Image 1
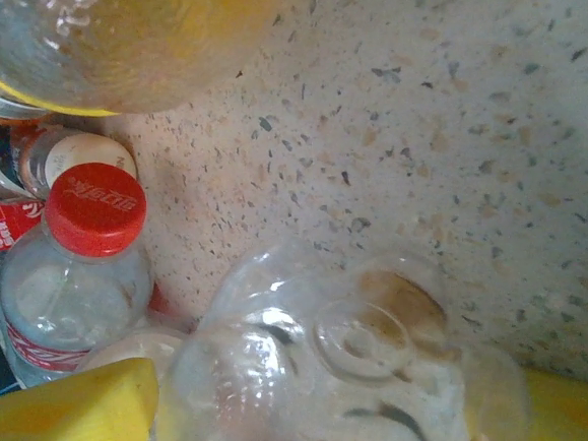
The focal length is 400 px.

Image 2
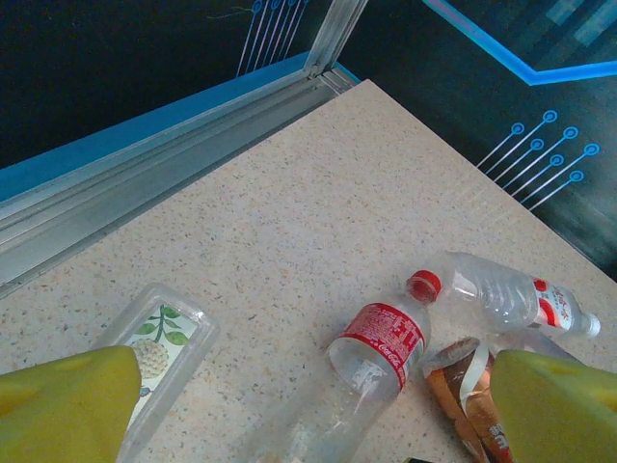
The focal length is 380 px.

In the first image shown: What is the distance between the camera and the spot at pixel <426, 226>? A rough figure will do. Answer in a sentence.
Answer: Seen from the camera, the spot at pixel <426, 226> lies at a depth of 9 centimeters.
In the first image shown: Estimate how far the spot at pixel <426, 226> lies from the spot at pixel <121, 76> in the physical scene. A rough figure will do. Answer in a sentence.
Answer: Taking depth into account, the spot at pixel <121, 76> and the spot at pixel <426, 226> are 7 centimeters apart.
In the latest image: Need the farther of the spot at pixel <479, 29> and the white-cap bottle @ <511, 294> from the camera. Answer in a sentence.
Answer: Comparing the spot at pixel <479, 29> with the white-cap bottle @ <511, 294>, the object at greater depth is the spot at pixel <479, 29>.
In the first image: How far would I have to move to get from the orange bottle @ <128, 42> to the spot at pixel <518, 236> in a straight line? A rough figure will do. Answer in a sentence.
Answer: The orange bottle @ <128, 42> and the spot at pixel <518, 236> are 8 centimeters apart.
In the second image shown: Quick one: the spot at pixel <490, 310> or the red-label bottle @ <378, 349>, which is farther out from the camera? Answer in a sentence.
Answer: Of the red-label bottle @ <378, 349> and the spot at pixel <490, 310>, the camera is farther from the spot at pixel <490, 310>.
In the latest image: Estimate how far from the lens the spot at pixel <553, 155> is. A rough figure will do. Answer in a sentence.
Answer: The estimated depth of the spot at pixel <553, 155> from the camera is 55 centimeters.
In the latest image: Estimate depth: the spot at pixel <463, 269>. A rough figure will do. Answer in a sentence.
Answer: The distance from the camera to the spot at pixel <463, 269> is 36 centimeters.
